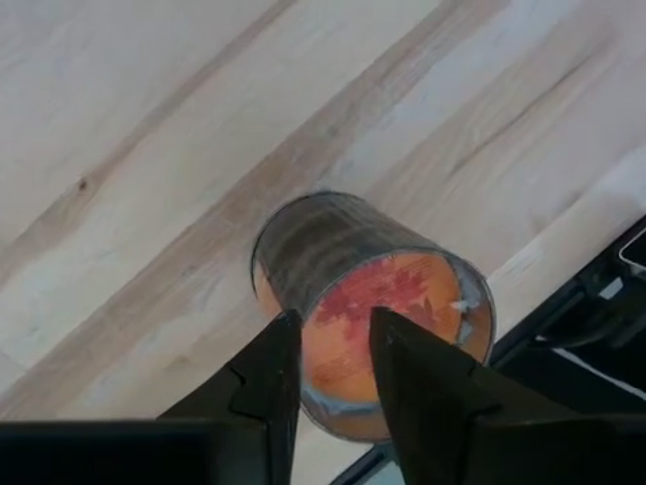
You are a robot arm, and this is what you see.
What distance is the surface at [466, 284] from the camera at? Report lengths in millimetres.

approx. 159 millimetres

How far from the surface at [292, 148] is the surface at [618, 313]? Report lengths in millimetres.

approx. 217 millimetres

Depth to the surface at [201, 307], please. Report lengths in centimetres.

approx. 21.8 centimetres

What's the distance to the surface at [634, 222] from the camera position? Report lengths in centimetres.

approx. 28.6 centimetres

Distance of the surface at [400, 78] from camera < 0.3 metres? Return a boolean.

true

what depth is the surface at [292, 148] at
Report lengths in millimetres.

approx. 206 millimetres

